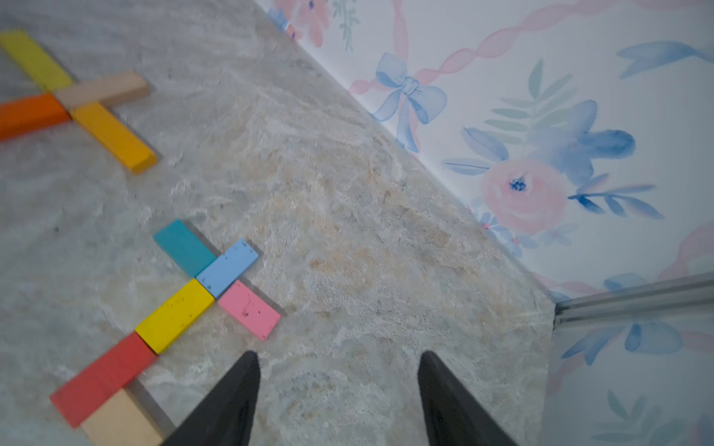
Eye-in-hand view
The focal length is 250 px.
Operator: In the image, to point at the pale wooden block at 112,90, up or down for the end effector?
Robot: up
Operator: In the image, to point at the red block at 78,398, up or down for the end effector?
Robot: down
Operator: so is the red block at 78,398 left of the tool tip or what
Robot: yep
Operator: What about the pink block at 239,301, within 100 millimetres of the jaw tips?
Robot: nope
Operator: Give me the depth of the yellow block at 162,327. I need it in mm. Roughly is fine.
Robot: 228 millimetres
Operator: How far left/right must the TCP travel to sit in line with the pale wooden block at 112,90, in mm? Roughly is fine.
Robot: 279 millimetres to the left
Operator: How far from the camera would you say the pale wooden block at 112,90 is, in mm? Roughly is fine.
Robot: 302 millimetres
Operator: what's the side-to-side gap from the fingers to the yellow block at 162,327
I need it in mm. Roughly is fine.
Robot: 165 millimetres to the left
